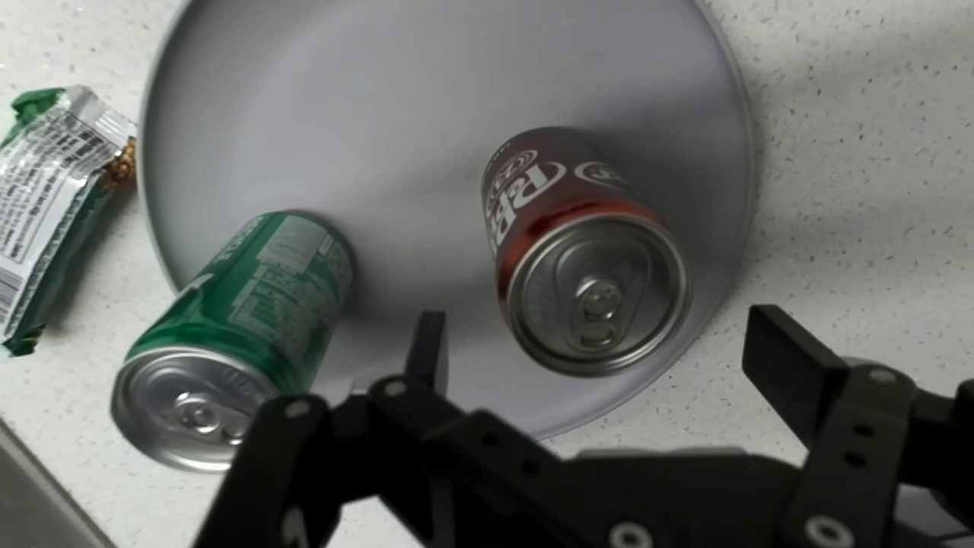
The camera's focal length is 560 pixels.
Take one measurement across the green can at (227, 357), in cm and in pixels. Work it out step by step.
Real size ≈ 11.2 cm
Endpoints: (140, 450), (342, 237)
Apparent size = √((342 - 140)² + (450 - 237)²) = 294 px
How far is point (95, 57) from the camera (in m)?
0.225
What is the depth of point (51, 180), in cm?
22.3
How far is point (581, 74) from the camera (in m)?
0.232
